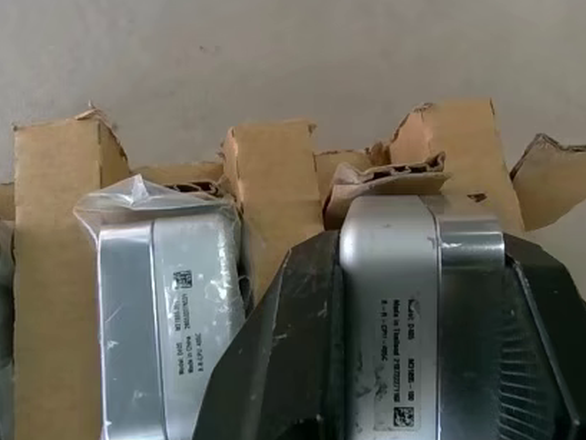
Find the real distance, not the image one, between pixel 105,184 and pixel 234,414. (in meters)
I get 0.070 m.
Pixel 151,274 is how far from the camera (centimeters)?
It's roughly 10.1 cm from the lens.
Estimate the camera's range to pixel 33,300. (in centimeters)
Close to 10.9 cm.
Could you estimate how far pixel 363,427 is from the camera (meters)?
Approximately 0.081 m.
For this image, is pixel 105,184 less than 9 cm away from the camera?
No.
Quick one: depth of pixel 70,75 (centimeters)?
Depth: 15.6 cm.
